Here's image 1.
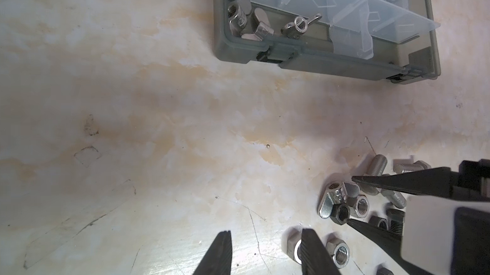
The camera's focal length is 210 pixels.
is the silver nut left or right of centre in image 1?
right
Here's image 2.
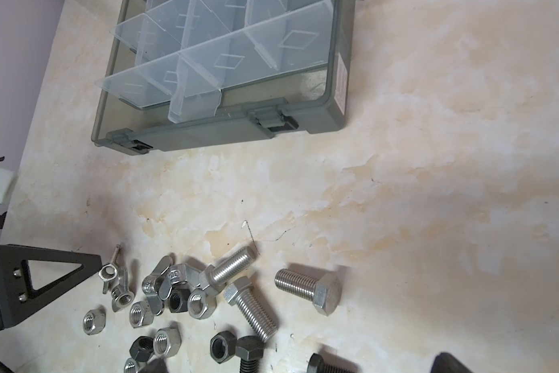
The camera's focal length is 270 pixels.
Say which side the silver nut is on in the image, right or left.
left
